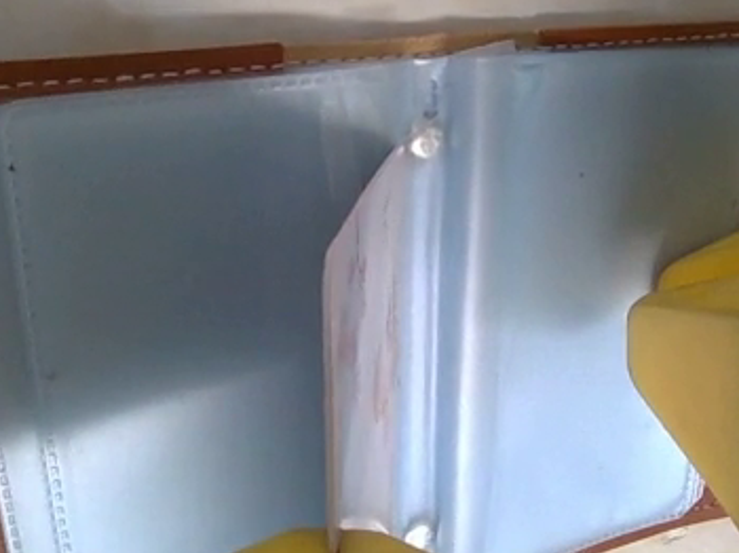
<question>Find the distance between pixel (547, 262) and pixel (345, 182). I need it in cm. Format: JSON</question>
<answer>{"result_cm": 3.9}</answer>
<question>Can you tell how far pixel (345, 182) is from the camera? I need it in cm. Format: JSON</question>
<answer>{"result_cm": 12.3}</answer>
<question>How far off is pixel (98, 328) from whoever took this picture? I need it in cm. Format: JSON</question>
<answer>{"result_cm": 11.7}</answer>
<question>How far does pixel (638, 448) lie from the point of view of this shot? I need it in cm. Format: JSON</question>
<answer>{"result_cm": 16.6}</answer>
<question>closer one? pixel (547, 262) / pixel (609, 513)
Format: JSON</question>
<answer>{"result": "pixel (547, 262)"}</answer>
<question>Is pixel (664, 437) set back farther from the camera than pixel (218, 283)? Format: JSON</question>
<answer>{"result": true}</answer>
